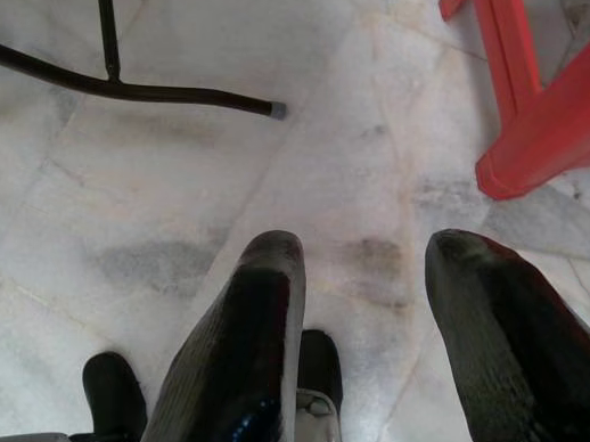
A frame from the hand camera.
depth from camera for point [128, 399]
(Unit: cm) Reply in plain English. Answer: From the lens, point [128, 399] is about 64.1 cm away.
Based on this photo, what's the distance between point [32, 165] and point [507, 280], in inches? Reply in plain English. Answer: distance from point [32, 165] to point [507, 280] is roughly 31.6 in
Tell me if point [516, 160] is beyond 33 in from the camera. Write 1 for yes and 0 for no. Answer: 0
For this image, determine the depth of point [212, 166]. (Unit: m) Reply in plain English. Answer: Point [212, 166] lies at roughly 0.701 m from the camera.
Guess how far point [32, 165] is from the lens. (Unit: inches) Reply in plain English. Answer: Point [32, 165] lies at roughly 28.8 in from the camera.
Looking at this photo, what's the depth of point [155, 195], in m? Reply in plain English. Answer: The estimated depth of point [155, 195] from the camera is 0.703 m.
